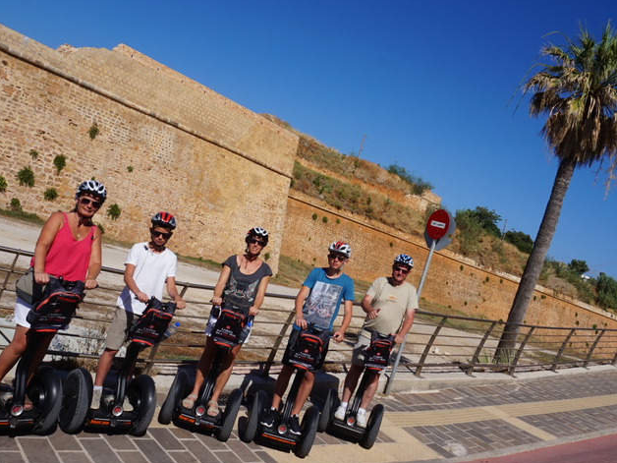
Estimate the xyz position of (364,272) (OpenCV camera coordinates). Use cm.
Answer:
(319, 233, 2990)

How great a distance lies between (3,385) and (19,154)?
14341mm

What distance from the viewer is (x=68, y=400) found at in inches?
155

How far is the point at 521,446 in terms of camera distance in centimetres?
664

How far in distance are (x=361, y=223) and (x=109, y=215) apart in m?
15.2

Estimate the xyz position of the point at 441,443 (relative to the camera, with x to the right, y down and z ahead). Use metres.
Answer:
(1.53, 2.44, 6.14)

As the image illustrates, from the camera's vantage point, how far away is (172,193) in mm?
20659

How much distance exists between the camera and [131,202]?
1924 cm

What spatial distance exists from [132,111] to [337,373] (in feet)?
48.5

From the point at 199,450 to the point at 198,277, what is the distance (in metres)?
11.8

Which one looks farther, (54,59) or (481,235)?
(481,235)

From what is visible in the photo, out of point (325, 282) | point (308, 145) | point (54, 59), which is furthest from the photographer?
point (308, 145)

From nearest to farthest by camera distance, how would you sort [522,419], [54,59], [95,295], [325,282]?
[325,282] < [522,419] < [95,295] < [54,59]

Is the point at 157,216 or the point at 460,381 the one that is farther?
the point at 460,381

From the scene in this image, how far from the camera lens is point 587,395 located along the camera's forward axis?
35.7ft

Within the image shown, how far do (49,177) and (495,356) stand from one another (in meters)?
14.6

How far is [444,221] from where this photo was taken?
759 cm

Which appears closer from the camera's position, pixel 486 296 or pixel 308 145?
pixel 486 296

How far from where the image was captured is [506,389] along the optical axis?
985cm

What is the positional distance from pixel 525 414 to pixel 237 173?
1697 centimetres

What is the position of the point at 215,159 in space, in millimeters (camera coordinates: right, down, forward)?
(-3943, -3044, 22059)

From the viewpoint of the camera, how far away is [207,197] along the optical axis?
22.0m

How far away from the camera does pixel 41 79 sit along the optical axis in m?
16.6
